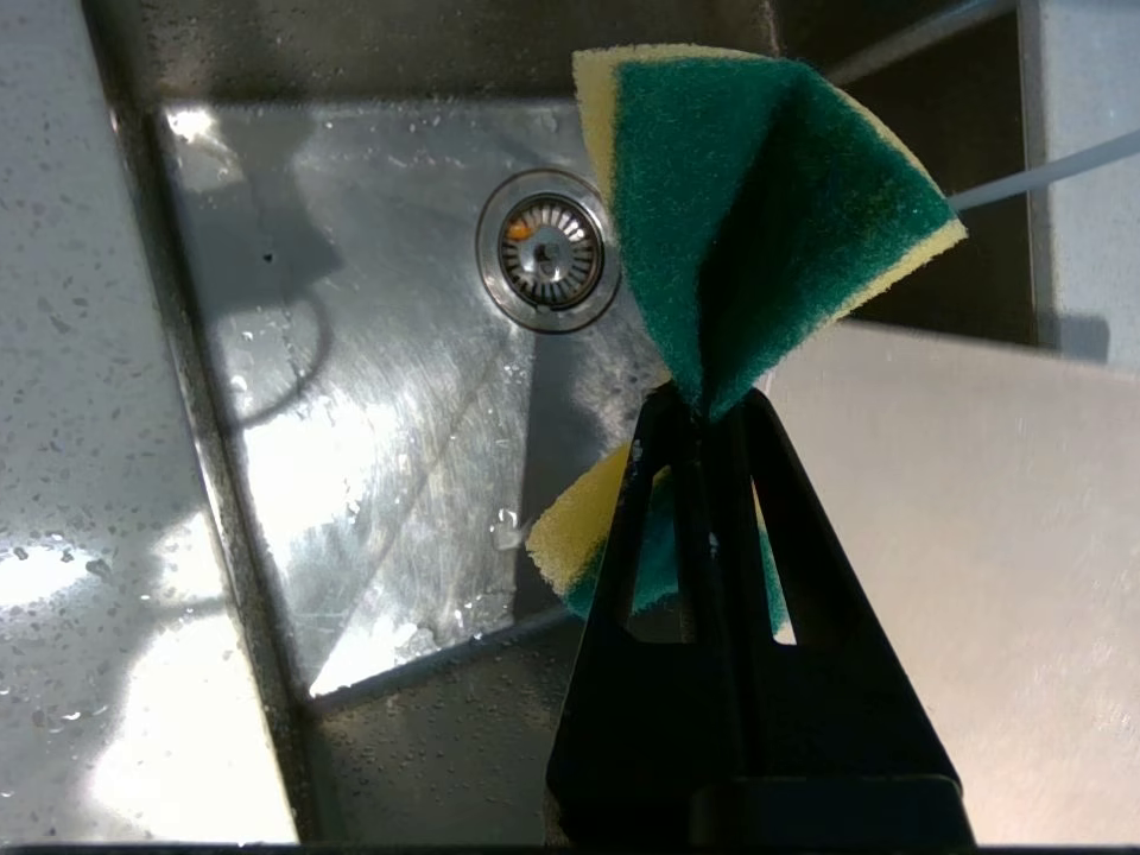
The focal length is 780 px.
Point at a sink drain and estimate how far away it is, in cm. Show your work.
Location: (548, 253)
Edges: (521, 173), (571, 329)
Size in pixels = √((571 - 521)² + (329 - 173)²) = 164 px
Real size ≈ 10.9 cm
Depth = focal length · real size / size in pixels = 780 · 10.9 / 164 = 51.8 cm
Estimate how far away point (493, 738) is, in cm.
44.4
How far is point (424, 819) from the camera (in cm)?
38.5
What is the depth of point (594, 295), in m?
0.552
